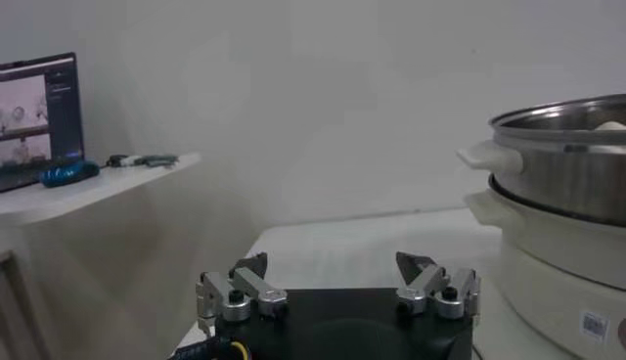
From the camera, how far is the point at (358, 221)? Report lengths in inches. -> around 28.6 inches
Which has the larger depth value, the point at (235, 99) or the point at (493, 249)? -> the point at (235, 99)
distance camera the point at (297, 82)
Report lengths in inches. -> around 27.3 inches
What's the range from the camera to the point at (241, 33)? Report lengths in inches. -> around 27.0 inches
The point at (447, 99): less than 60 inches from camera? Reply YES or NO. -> YES
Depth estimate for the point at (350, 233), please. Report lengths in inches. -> around 26.3 inches
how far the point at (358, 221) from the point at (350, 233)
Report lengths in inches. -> around 2.6 inches
